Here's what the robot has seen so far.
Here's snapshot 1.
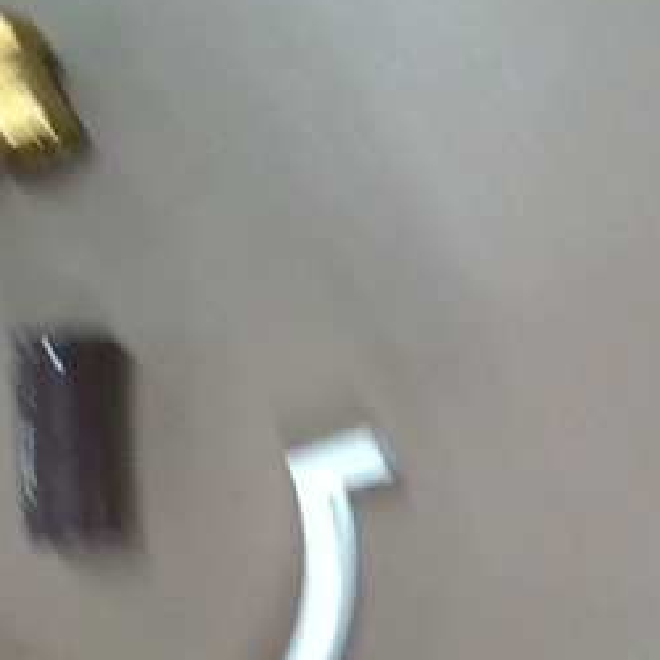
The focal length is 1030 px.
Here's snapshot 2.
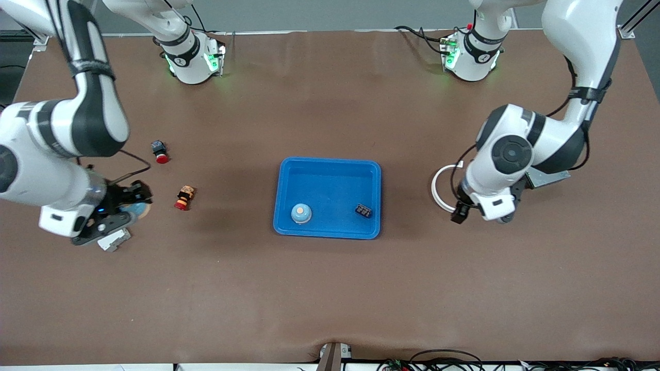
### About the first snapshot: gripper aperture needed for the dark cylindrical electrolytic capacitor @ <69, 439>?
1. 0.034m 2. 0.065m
1. 0.034m

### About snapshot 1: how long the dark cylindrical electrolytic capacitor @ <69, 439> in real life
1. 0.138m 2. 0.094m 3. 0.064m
3. 0.064m

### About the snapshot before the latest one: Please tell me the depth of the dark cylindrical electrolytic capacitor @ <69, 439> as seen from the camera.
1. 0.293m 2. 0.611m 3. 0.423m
1. 0.293m

